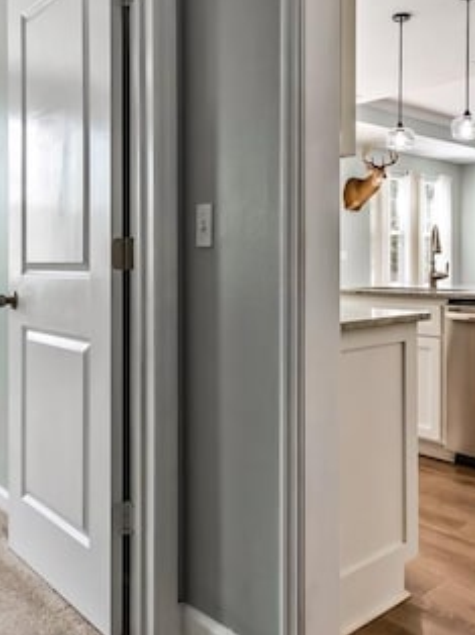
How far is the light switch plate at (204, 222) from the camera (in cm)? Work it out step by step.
Edges: (204, 202), (203, 248)
Physical span: about 12.3 cm
Apparent span = sqrt((204 - 203)^2 + (248 - 202)^2) = 46 px
Focal length: about 640 px
Depth = focal length * physical span / apparent span = 640 * 12.3 / 46 = 171.1 cm
